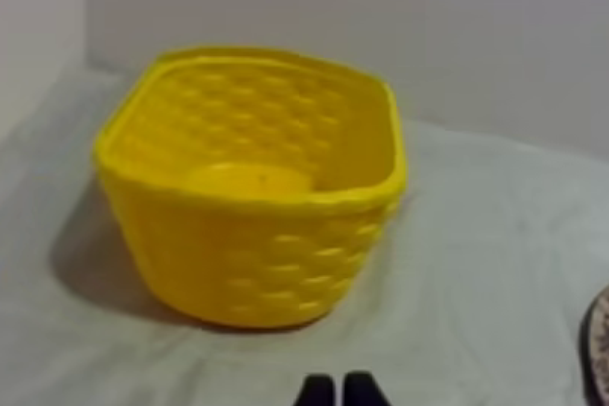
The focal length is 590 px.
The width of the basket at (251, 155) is 17.2 cm.
